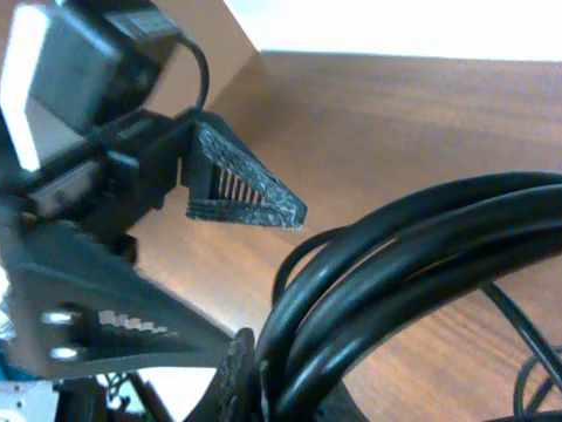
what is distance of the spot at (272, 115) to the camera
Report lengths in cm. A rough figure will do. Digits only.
84
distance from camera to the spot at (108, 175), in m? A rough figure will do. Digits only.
0.17
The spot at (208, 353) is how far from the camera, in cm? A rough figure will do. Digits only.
13
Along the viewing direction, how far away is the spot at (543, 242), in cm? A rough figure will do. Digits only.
8
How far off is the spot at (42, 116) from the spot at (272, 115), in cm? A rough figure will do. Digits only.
72
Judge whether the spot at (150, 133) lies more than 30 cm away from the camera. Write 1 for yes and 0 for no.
0
